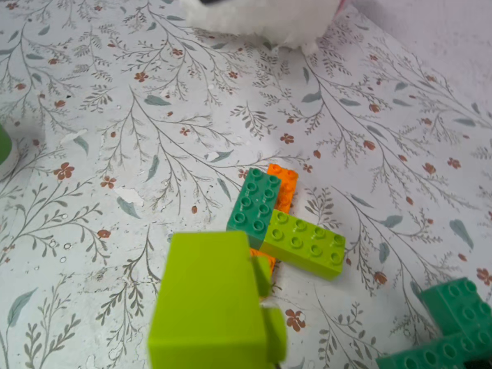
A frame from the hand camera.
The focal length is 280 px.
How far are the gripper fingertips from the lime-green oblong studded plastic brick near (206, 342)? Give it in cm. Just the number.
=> 5.0
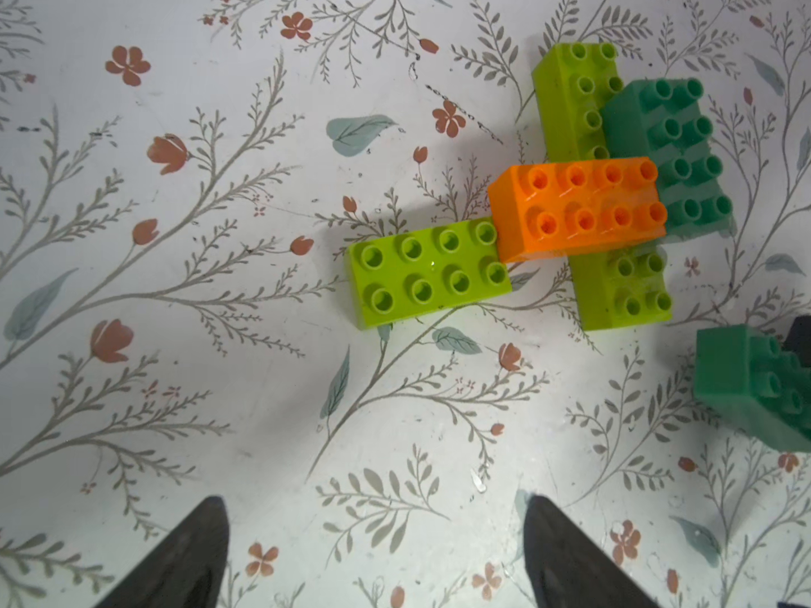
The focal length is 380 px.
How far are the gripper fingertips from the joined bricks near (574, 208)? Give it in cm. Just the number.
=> 13.0
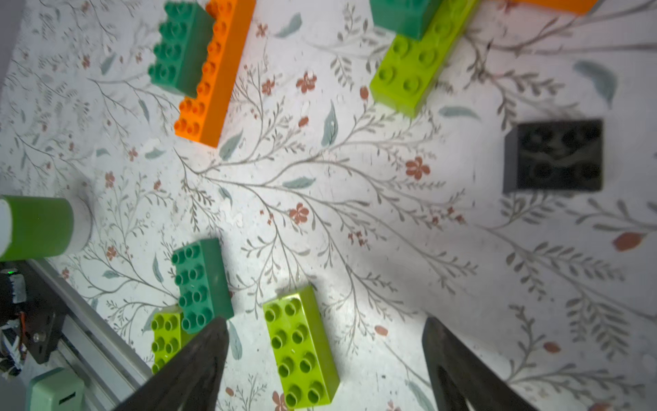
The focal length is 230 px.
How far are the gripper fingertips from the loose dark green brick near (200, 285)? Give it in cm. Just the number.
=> 13.3
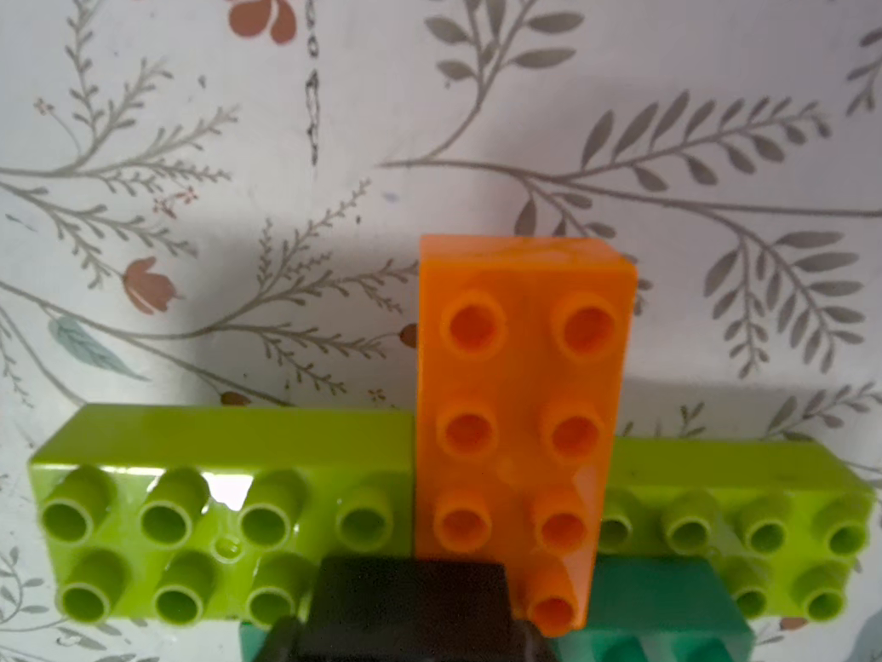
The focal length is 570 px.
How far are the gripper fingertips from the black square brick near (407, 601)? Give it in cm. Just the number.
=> 1.2
